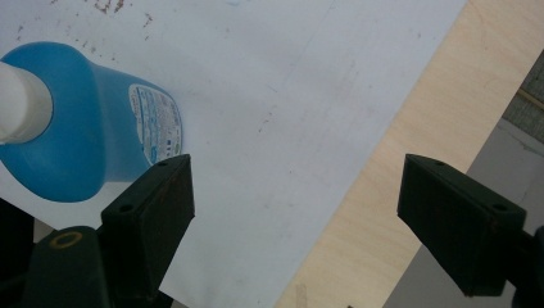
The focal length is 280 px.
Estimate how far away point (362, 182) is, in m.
0.325
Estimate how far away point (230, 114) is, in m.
0.298
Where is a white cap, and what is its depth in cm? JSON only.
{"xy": [25, 95], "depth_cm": 11.1}
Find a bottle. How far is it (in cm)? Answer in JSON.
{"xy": [91, 119], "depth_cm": 14.0}
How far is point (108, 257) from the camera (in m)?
0.063
